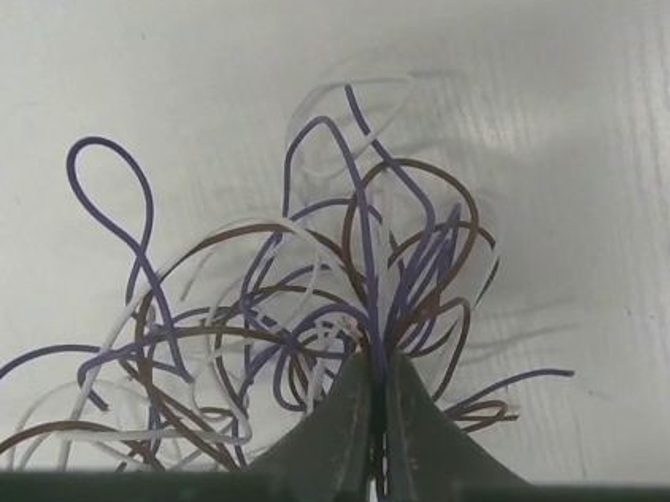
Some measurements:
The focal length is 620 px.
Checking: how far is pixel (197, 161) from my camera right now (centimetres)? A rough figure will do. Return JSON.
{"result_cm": 24}
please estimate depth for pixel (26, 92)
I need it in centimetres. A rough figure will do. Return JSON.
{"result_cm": 26}
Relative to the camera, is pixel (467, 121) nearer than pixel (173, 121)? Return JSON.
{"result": true}
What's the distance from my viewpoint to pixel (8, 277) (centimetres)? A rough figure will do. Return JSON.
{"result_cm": 28}
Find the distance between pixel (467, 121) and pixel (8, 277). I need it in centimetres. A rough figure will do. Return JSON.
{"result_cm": 21}
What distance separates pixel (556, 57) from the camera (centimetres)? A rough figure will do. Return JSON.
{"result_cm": 19}
